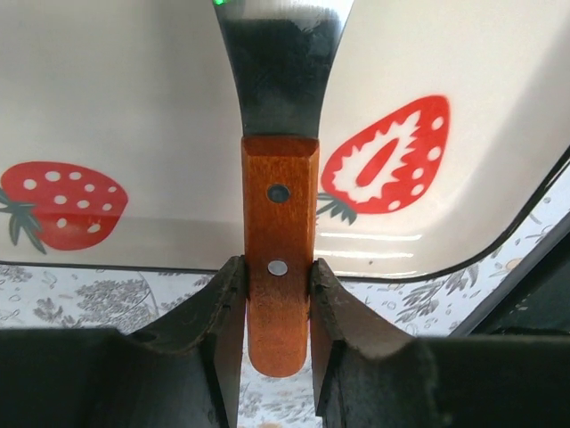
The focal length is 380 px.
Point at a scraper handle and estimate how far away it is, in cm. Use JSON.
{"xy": [279, 158], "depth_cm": 11.0}
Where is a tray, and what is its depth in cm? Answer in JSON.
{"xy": [71, 128], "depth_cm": 13.9}
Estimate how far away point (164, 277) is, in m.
0.216
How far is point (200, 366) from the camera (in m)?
0.061
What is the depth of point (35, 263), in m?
0.175
